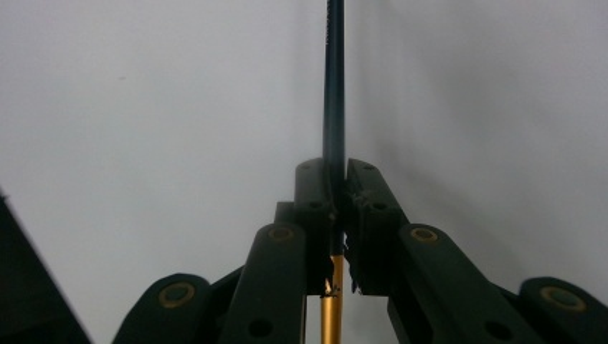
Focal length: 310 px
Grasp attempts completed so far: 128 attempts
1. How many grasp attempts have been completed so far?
So far, 128 grasp attempts have been completed.
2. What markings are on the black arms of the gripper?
Round, brass-coloured rings
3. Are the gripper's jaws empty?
No, they're holding something.
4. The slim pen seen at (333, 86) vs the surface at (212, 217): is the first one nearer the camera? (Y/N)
Y
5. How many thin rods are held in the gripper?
The gripper is holding one thin rod.
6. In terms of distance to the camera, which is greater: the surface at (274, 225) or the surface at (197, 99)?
I'd go with the surface at (197, 99).
